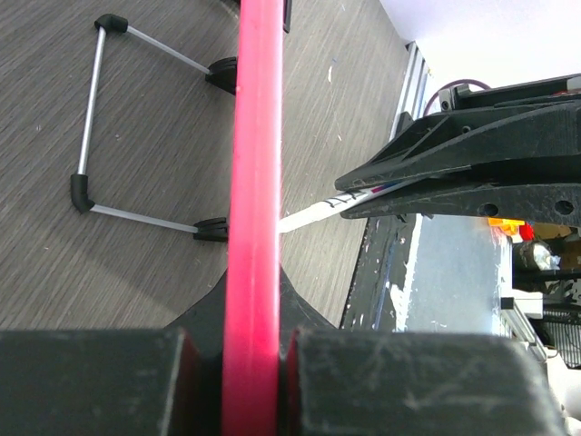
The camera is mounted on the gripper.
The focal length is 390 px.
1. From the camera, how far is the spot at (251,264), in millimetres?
61 mm
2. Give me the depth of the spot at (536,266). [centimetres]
311.2 cm
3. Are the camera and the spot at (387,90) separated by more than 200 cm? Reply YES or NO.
NO
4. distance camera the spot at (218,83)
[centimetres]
36.6 cm
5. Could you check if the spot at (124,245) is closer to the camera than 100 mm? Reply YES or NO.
NO
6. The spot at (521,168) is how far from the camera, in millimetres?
216 mm
